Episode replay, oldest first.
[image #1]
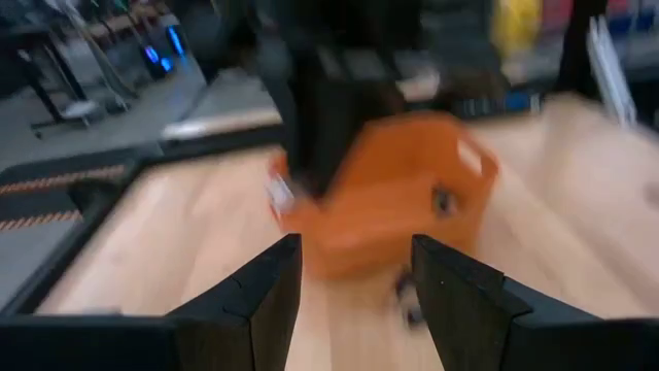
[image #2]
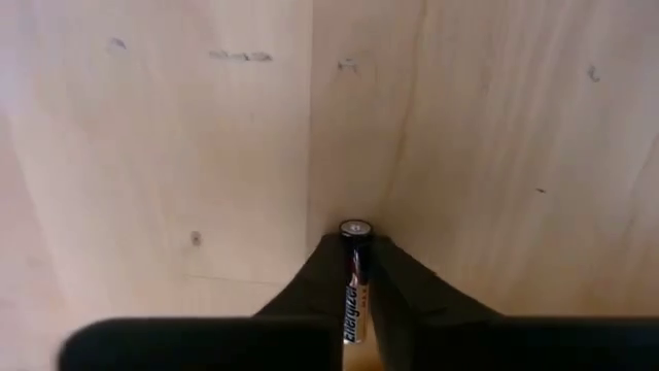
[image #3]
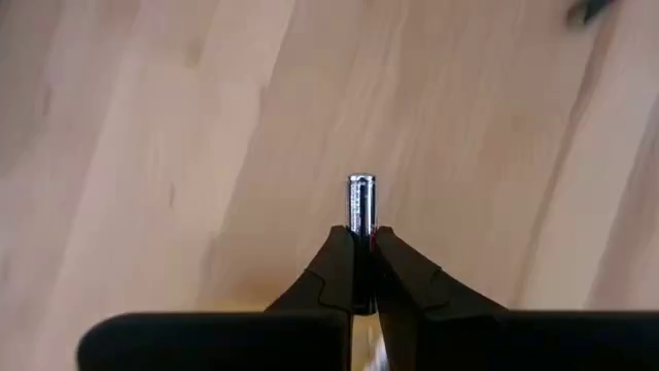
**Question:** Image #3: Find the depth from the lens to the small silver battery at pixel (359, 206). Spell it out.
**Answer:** ninety-eight millimetres

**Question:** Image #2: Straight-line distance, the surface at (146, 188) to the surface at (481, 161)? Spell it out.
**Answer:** eighty-eight millimetres

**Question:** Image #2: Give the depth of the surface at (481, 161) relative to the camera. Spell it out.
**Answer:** eighty millimetres

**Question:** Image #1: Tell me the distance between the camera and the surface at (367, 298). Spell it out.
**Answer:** two hundred eighty-five millimetres

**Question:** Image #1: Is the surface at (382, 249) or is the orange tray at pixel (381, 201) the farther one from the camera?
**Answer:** the orange tray at pixel (381, 201)

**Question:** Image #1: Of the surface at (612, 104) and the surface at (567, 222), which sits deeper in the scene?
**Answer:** the surface at (612, 104)

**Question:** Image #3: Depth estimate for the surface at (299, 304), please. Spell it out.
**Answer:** sixty-one millimetres

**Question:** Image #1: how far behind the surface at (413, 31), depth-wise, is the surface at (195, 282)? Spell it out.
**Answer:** one hundred seventy-seven millimetres

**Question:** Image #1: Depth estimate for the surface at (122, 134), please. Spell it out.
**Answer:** three thousand one hundred fifty-two millimetres

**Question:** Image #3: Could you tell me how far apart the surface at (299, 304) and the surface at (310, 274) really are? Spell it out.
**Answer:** thirteen millimetres

